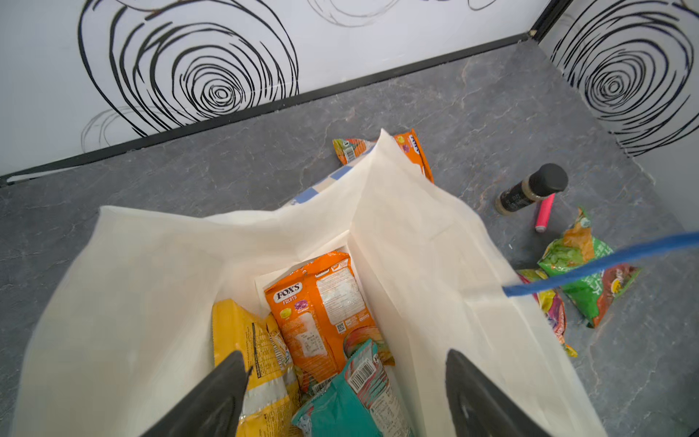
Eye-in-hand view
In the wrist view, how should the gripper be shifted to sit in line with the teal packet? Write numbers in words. Zero inches to the right; eight inches down
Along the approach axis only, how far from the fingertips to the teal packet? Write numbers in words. Four inches
